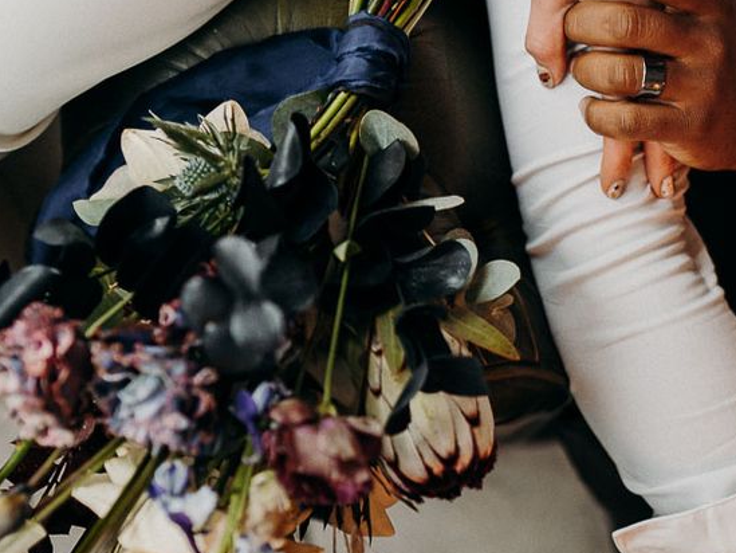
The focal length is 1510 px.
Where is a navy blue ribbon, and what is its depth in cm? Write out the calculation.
Position in the image: (247, 85)
Opposite edges: (38, 214), (400, 28)
Apparent size = √((400 − 38)² + (214 − 28)²) = 407 px
True size ≈ 24.0 cm
Depth = focal length × true size ÷ apparent size = 1510 × 24.0 ÷ 407 = 89.0 cm
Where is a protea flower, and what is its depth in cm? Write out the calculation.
Position in the image: (431, 432)
Opposite edges: (372, 345), (469, 487)
Apparent size = √((469 − 372)² + (487 − 345)²) = 172 px
True size ≈ 8.0 cm
Depth = focal length × true size ÷ apparent size = 1510 × 8.0 ÷ 172 = 70.2 cm
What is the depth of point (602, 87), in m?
0.859
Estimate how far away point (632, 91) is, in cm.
85.8
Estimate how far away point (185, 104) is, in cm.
90.3
